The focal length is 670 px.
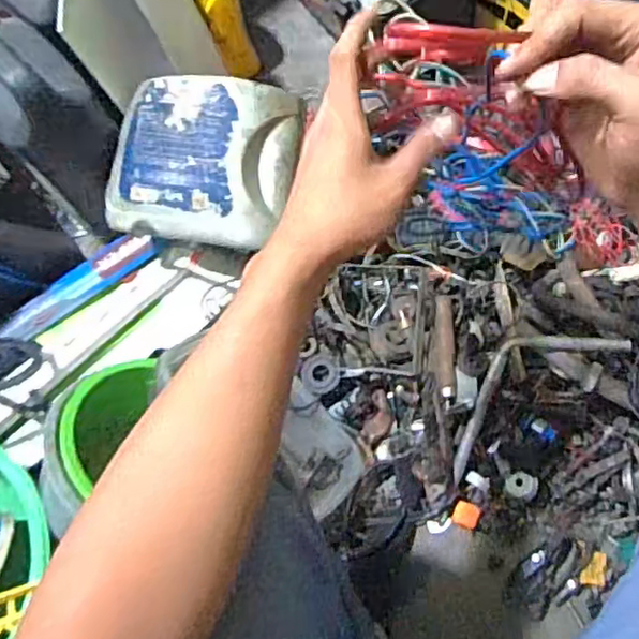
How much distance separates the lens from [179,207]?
82.1cm

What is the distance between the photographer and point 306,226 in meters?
0.411

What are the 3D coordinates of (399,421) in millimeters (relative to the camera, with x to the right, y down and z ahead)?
(106, 130, 854)

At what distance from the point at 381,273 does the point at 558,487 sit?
34.2 cm

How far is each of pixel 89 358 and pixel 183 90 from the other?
370 mm

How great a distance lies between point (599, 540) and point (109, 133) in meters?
0.778

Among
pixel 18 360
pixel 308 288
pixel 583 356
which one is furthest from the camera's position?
pixel 18 360

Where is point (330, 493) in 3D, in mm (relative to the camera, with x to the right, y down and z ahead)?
(19, 206, 813)

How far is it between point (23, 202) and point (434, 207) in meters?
0.552

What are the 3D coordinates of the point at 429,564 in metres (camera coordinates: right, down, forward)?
(0.136, 0.292, 0.802)

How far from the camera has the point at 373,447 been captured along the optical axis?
0.850 metres

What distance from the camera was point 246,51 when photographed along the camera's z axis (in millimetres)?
1042

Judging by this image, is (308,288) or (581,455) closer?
(308,288)

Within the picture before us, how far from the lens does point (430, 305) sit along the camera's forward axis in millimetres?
784

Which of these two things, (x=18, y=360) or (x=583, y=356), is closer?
(x=583, y=356)

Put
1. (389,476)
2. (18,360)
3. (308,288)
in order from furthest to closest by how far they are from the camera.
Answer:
(18,360) > (389,476) > (308,288)

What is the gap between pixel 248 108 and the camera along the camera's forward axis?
0.782 meters

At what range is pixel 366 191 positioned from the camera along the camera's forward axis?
1.353 feet

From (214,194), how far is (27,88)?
20.8cm

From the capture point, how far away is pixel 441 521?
81.7 centimetres

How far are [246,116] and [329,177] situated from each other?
403 mm

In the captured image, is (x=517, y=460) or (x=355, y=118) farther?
(x=517, y=460)

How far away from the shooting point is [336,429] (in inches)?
33.80
